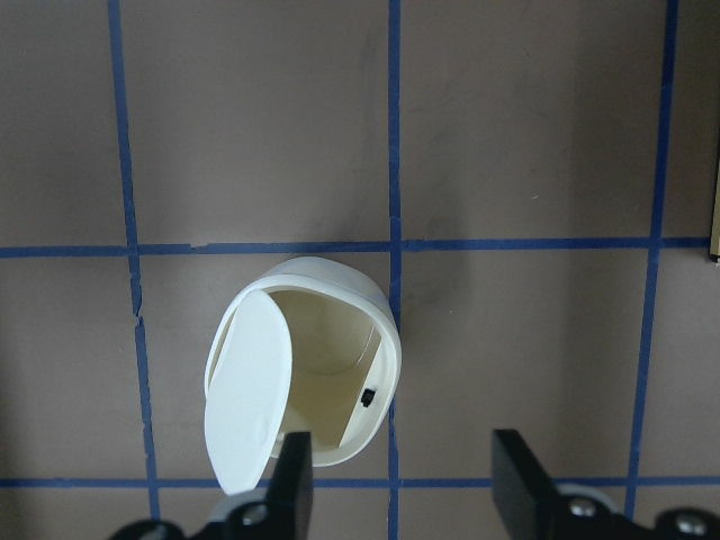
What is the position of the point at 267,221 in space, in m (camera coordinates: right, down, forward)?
(-0.091, -0.042, 0.477)

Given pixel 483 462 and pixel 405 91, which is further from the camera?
pixel 483 462

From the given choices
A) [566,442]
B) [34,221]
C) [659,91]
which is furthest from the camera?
[566,442]

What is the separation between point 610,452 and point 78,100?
1.964ft

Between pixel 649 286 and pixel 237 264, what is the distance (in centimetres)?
38.3

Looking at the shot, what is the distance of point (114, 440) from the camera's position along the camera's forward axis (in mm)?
521

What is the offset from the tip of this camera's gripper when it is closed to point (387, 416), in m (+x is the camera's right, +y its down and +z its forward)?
(0.010, 0.087, 0.351)

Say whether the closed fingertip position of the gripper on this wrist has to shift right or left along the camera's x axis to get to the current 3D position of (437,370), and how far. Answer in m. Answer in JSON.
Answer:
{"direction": "right", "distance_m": 0.057}

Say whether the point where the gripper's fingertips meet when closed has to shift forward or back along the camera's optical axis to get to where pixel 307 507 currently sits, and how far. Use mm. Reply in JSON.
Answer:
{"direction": "back", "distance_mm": 29}

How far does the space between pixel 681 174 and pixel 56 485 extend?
67.7 cm

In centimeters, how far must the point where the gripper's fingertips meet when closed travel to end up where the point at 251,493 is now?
5.2

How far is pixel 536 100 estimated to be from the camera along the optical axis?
45.3 centimetres

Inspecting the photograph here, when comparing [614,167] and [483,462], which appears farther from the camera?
[483,462]

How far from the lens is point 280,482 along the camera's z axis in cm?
12.2

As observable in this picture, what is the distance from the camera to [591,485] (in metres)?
0.521

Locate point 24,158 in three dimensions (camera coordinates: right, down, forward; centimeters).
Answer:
(-30.9, -9.8, 46.7)

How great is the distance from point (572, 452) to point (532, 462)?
43.8 cm

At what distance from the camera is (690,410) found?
50.5 centimetres

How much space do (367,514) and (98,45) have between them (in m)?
0.509

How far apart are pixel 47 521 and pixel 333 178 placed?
46.7 centimetres

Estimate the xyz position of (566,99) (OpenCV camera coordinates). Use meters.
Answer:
(0.174, -0.146, 0.453)

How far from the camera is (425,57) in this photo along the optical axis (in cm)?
44.8

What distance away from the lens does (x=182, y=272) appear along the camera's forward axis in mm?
486

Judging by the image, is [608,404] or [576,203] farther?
[608,404]

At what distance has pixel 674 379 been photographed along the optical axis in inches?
19.65

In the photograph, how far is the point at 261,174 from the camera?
18.46 inches

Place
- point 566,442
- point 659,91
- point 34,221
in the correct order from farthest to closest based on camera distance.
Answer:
point 566,442
point 34,221
point 659,91
